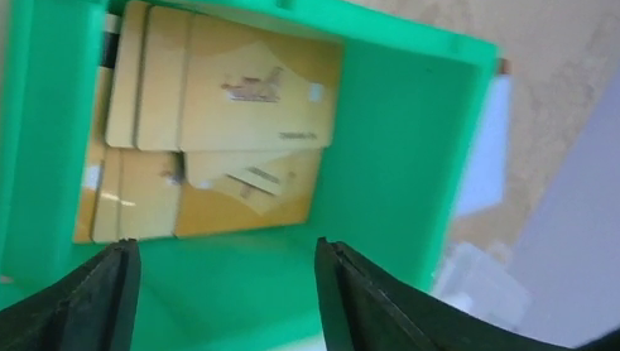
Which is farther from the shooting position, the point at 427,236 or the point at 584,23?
the point at 584,23

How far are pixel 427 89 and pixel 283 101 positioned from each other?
2.49 inches

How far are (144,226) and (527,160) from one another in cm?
37.4

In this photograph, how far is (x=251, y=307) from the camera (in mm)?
204

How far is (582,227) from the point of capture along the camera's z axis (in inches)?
20.61

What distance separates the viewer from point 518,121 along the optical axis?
0.461 metres

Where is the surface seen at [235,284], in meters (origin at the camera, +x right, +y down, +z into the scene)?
(-0.030, 0.042, 0.216)

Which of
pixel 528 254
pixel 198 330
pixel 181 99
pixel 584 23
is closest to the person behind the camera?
pixel 198 330

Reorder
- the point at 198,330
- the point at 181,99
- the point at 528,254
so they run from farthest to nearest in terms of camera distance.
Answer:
the point at 528,254 → the point at 181,99 → the point at 198,330

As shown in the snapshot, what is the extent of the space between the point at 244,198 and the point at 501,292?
0.813 feet

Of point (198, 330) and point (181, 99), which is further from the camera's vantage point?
point (181, 99)

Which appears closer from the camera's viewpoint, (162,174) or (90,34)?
(90,34)

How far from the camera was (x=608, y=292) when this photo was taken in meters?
0.490

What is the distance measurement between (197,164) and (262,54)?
0.178 feet

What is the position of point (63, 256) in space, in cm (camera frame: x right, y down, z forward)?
(-7.6, 2.5, 16.3)

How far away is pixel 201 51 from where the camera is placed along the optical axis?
0.208 m

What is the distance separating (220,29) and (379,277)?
0.443 feet

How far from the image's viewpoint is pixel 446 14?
0.342 meters

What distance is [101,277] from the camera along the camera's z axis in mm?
106

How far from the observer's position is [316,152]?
28.2 centimetres

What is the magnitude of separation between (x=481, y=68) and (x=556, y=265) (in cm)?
34.2

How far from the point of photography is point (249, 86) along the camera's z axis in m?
0.229

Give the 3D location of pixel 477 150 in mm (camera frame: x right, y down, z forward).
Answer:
(108, -17, 375)
